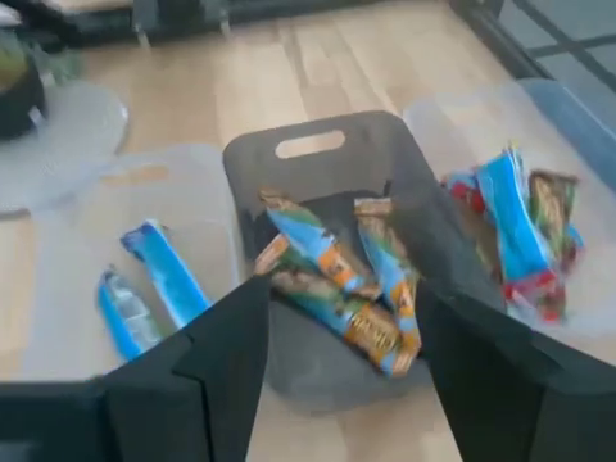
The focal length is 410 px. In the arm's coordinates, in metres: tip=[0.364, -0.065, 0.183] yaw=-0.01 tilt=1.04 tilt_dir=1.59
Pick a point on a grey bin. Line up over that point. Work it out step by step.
Grey bin: at (284, 167)
Going straight down, the gripper lands at: (342, 451)
Gap right in the picture ≈ -0.038 m
Gap up in the picture ≈ 0.200 m
Picture right, in the arm's axes = (cos(yaw), sin(yaw)) = (cos(-0.01), sin(-0.01)) = (1.000, -0.010)
Picture up, in the arm's axes = (-sin(yaw), cos(yaw)) = (0.010, 1.000)
Move = gap right × picture right + gap up × picture up = -0.038 × (1.000, -0.010) + 0.200 × (0.010, 1.000) = (-0.036, 0.200) m
Target = tip + move = (0.364, -0.065) + (-0.036, 0.200) = (0.328, 0.135) m
Distance to move = √((-0.036)² + 0.200²) = 0.203 m
Lined up to begin with (within 0.02 m)? 0.203 ≥ 0.02, so no
